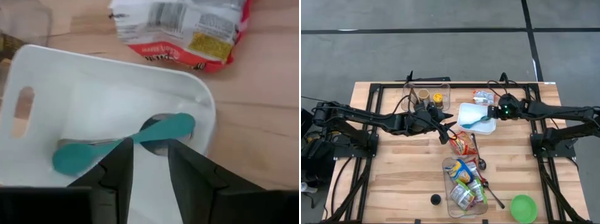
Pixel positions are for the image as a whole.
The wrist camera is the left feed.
Q1. is the red-and-white food packet @ x=183, y=28 on the gripper's right side
Reply YES or NO.
A1. YES

Q2. Estimate how much forward motion is left before the fingertips draw level with the teal spoon @ x=160, y=130. (in inches) Reply in plain English.
A2. Looks like 2.5 inches.

Q3. Would the hand remain short of the red-and-white food packet @ x=183, y=28 following a 1.7 inches forward move along its axis? Reply YES or NO.
A3. YES

Q4. Relative to the claw's center line in the wrist camera, how far up or down is the red-and-white food packet @ x=183, y=28? (in inches) Reply in plain English.
A4. 2.5 inches up in the tool frame.

Q5. Should the end effector go left or right so it's aligned with the teal spoon @ x=160, y=130? Reply in plain English.
A5. Right.

